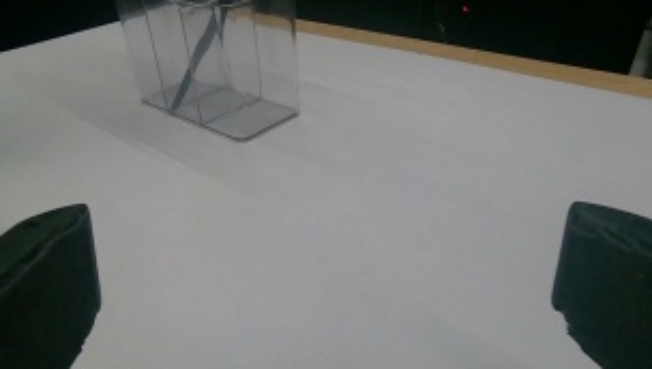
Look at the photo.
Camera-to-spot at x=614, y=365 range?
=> 0.075 meters.
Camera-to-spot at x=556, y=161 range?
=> 0.277 meters.
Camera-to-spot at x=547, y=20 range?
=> 1.628 meters.
